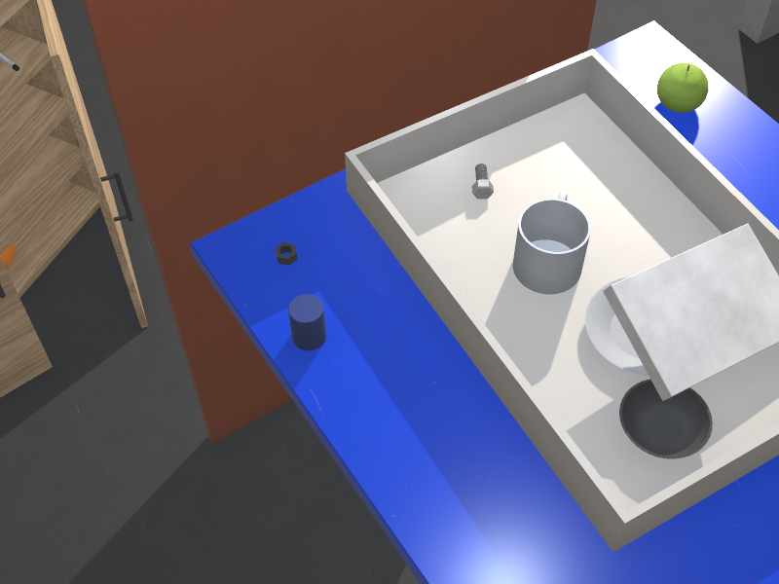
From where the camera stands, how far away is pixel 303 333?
51.35 inches

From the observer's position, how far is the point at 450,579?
1163 millimetres

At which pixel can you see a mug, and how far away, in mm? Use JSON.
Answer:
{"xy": [553, 235], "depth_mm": 1417}

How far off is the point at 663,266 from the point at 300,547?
988 mm

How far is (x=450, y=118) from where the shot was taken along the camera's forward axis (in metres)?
1.472

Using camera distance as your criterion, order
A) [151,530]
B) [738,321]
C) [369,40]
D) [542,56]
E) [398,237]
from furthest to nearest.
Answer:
1. [151,530]
2. [542,56]
3. [369,40]
4. [398,237]
5. [738,321]

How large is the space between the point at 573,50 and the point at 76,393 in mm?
1167

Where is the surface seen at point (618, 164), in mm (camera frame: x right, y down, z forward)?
(317, -177, 1510)

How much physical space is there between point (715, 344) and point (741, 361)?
7.3 cm

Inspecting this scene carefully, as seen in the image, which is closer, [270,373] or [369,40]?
[369,40]

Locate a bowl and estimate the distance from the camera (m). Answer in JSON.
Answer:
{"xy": [665, 420], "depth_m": 1.267}

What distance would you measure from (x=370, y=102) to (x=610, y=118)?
1.189ft

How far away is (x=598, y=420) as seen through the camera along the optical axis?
50.08 inches

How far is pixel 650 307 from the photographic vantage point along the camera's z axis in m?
1.263

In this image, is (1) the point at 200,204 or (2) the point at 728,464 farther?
(1) the point at 200,204

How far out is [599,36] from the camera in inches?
110.24

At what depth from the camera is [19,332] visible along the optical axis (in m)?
2.086

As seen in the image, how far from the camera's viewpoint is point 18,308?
6.695 feet

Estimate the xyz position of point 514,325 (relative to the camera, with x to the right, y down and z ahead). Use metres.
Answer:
(0.155, 0.042, 1.352)
